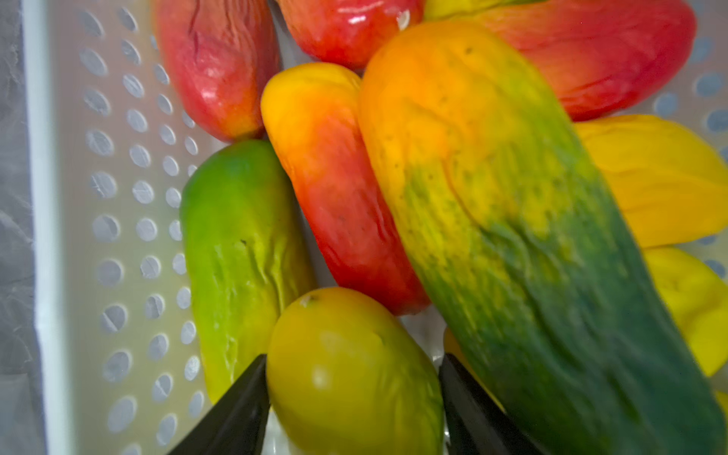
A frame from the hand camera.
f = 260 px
Q: Locate a yellow-green mango and estimate the distance from the camera (inches).
A: (345, 393), 2.7 in
Q: depth of point (156, 88)
Report lengths in inches. Digits only.
A: 4.8
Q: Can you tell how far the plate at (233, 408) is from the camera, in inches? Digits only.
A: Not visible.
Q: Give me the depth of point (630, 213). Report lengths in inches. Digits only.
A: 3.3
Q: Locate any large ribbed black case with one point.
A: Not in the image.
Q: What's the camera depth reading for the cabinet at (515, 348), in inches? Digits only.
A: No cabinet visible.
